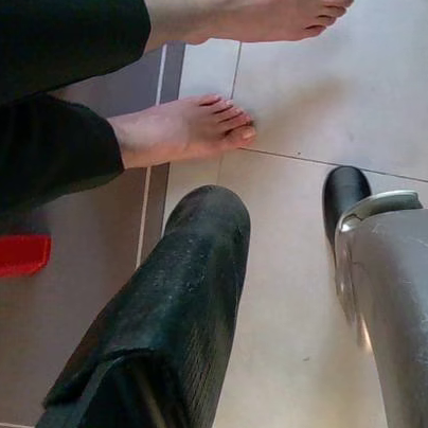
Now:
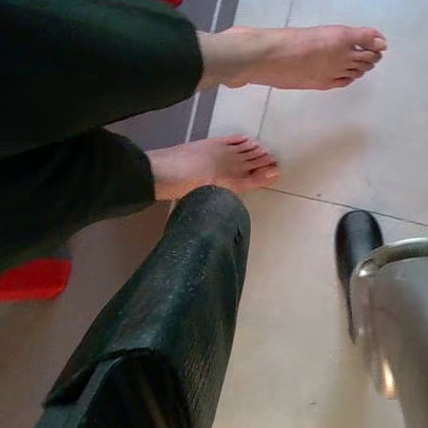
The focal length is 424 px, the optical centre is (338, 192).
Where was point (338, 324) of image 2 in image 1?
[327, 282]
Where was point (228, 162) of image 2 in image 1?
[201, 124]
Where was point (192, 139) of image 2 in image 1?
[162, 101]
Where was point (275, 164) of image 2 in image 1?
[252, 123]
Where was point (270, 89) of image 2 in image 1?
[240, 42]
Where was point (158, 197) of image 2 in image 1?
[128, 166]
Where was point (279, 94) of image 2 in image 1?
[249, 47]
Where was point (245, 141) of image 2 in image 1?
[218, 100]
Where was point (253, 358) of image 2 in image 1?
[244, 320]
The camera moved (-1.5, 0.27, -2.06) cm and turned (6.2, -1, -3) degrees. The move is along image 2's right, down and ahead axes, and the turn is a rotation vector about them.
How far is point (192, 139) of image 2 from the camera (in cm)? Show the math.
In image 1: (162, 101)
Lens distortion: small
Corrected for the turn = (162, 101) rotated by (-6.2, 1, 3) degrees = (177, 140)
Shift in x = 177 - 192 = -15 px
Pixels from centre = 177 - 338 = -161 px
Depth = (focal length · move right - pixels from centre · move ahead) / shift = (424 · (-1.5) - (-161) · (-2.06)) / (-15) = (-636 - 331.66) / (-15) = -967.66 / (-15) = 64.5 cm
